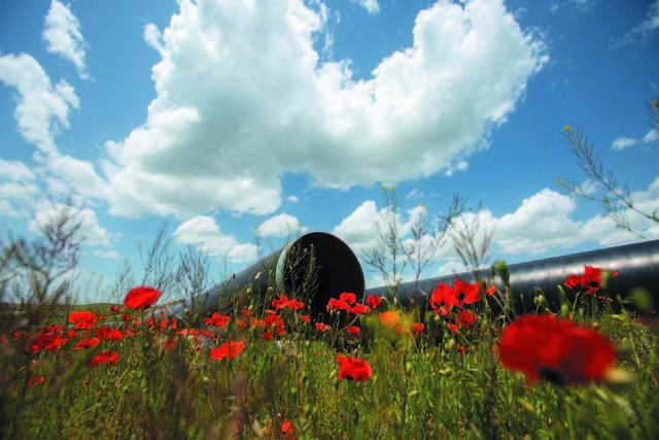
What's the real length of the red poppy flower at (555, 350), longest dimension (cm)? Round it. Format: JSON -> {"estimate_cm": 7}
